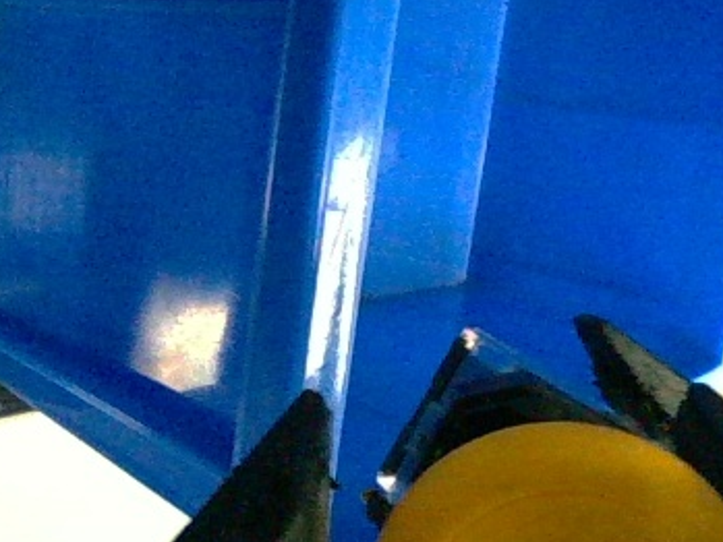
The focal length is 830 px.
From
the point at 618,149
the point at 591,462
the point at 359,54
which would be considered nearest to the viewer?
the point at 591,462

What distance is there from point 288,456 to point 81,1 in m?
0.198

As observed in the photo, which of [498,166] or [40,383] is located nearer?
[40,383]

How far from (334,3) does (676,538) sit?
0.356ft

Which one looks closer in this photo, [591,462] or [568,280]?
[591,462]

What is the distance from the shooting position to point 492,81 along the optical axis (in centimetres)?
49.1

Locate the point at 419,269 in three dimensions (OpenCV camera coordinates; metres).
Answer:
(0.034, -0.001, 0.472)

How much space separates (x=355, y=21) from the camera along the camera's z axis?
0.490 feet

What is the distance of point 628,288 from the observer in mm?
449

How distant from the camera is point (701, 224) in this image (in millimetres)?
423

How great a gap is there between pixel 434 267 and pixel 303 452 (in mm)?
399

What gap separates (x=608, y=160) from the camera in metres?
0.451

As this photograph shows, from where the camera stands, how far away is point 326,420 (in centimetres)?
9.5

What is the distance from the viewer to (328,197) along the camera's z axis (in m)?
0.154

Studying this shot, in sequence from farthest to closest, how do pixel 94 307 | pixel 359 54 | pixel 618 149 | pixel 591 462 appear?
pixel 618 149 → pixel 94 307 → pixel 359 54 → pixel 591 462

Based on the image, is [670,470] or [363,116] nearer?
[670,470]

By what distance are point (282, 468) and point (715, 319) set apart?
0.390m

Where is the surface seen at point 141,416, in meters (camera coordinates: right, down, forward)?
(-0.057, 0.038, 0.220)

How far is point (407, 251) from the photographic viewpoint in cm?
46.1

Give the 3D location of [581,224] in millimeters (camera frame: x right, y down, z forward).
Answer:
(125, -27, 464)

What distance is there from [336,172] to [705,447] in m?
0.087

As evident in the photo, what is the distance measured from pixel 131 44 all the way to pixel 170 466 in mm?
111

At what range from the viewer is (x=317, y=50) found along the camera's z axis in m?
0.150
